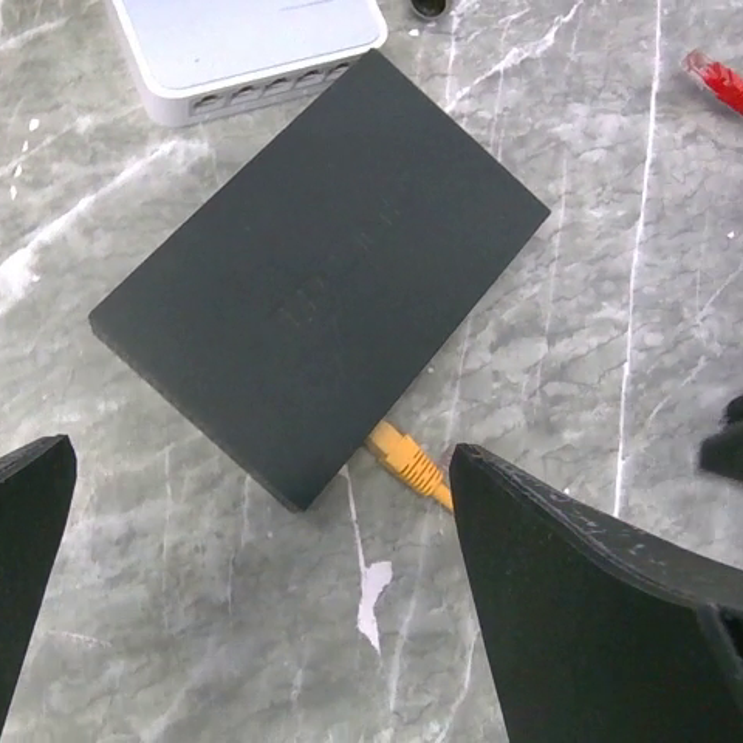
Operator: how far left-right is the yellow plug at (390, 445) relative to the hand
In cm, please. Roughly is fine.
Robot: About 4 centimeters right, I think.
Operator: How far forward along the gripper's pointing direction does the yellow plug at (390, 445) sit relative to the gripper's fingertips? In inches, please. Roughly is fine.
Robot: Close to 2 inches.
